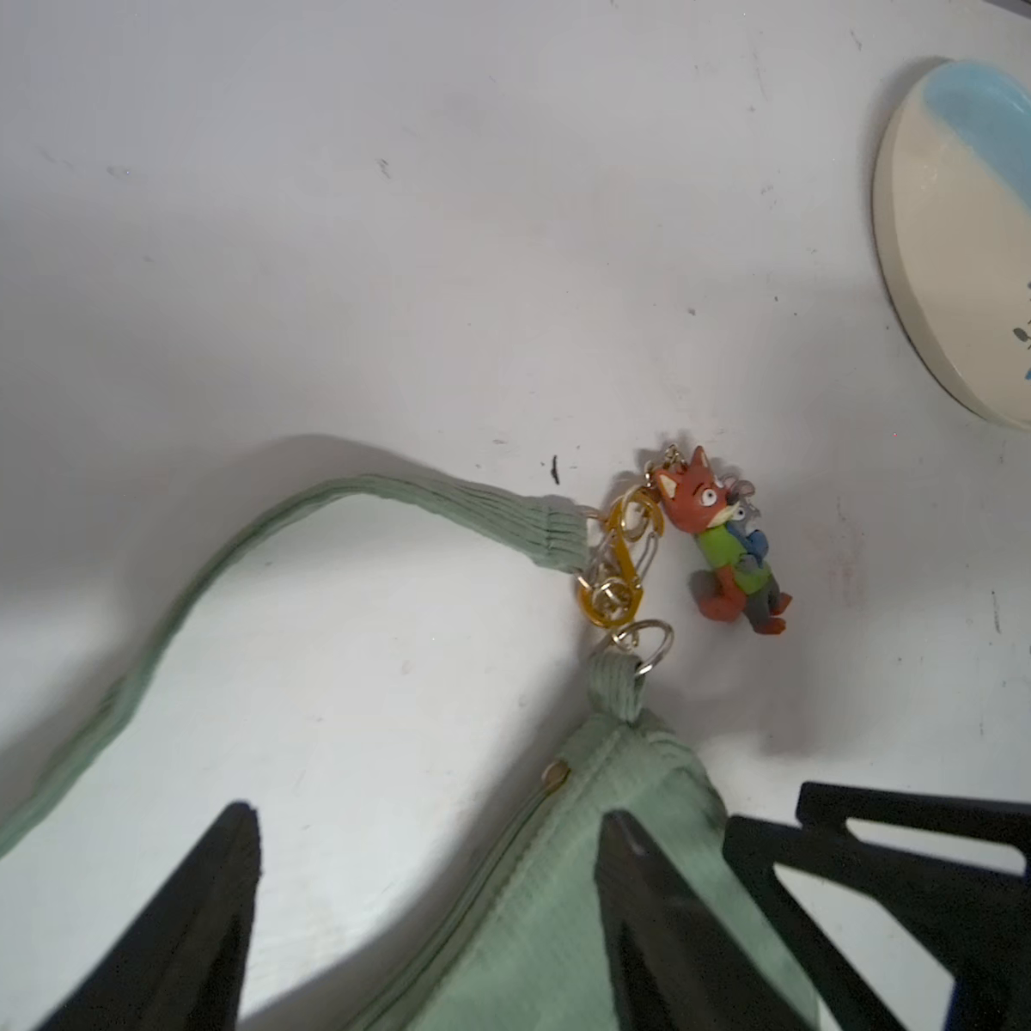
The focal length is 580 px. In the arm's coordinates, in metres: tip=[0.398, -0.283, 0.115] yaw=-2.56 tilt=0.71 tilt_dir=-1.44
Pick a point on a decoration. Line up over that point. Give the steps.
Decoration: at (729, 545)
Where the gripper would land: (323, 719)
Offset right in the picture: about 0.159 m
Offset up in the picture: about 0.056 m
Picture right, in the arm's axes = (cos(yaw), sin(yaw)) = (cos(-2.56), sin(-2.56)) = (-0.836, -0.549)
Picture up, in the arm's axes = (-sin(yaw), cos(yaw)) = (0.549, -0.836)
Move = offset right * picture right + offset up * picture up = 0.159 * (-0.836, -0.549) + 0.056 * (0.549, -0.836) = (-0.102, -0.134) m
Goal = tip + move = (0.398, -0.283) + (-0.102, -0.134) = (0.296, -0.417) m
Distance to move = sqrt((-0.102)^2 + (-0.134)^2) = 0.168 m
Lined up to begin with (within 0.02 m)? 0.168 >= 0.02, so no
